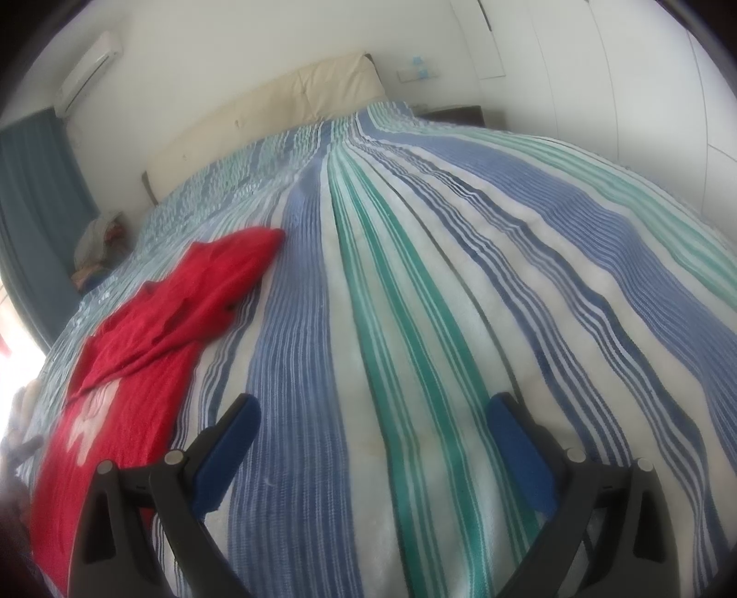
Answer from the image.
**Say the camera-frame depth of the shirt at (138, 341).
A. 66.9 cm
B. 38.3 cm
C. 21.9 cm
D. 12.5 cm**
C

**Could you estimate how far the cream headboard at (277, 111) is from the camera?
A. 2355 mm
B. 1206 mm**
B

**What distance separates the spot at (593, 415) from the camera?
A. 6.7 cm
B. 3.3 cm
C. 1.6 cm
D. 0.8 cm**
A

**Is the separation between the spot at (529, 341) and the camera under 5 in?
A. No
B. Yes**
B

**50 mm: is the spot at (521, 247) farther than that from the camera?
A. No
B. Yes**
B

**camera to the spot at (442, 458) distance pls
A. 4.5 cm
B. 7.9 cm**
B

